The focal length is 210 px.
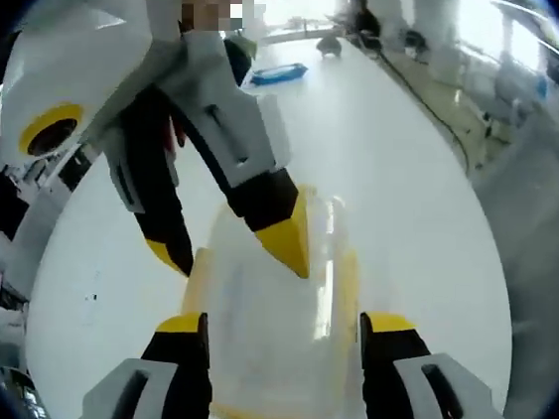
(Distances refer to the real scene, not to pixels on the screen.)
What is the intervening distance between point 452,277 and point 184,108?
0.26m

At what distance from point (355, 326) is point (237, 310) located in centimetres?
11.5

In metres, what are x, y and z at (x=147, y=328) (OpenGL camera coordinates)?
(-0.164, -0.144, -0.191)

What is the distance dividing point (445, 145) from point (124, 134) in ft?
1.37

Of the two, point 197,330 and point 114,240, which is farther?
point 114,240

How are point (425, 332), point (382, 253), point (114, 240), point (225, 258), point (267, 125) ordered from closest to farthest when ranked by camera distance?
1. point (267, 125)
2. point (425, 332)
3. point (382, 253)
4. point (225, 258)
5. point (114, 240)

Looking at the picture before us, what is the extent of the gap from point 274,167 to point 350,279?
15.1 centimetres

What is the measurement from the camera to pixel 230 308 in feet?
0.64

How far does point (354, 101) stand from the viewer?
0.40m

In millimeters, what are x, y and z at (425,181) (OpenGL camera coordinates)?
(198, 40, -236)

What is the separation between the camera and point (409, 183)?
240mm

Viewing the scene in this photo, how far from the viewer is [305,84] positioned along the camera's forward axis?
0.51m

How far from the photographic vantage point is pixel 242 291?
0.667 ft

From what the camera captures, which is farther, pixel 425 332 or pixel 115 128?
pixel 425 332

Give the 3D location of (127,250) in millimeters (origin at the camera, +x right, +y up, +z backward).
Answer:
(-249, -65, -275)

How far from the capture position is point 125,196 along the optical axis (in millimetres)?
100

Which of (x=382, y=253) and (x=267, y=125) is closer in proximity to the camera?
(x=267, y=125)

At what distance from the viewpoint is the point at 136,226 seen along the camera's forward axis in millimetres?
304

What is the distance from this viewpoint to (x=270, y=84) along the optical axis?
0.57 meters

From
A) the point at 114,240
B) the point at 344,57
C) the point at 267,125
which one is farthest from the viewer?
the point at 344,57

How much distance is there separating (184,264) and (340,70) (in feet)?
2.33

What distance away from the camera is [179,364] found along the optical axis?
5.5 cm

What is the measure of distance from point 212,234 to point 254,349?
0.482 ft
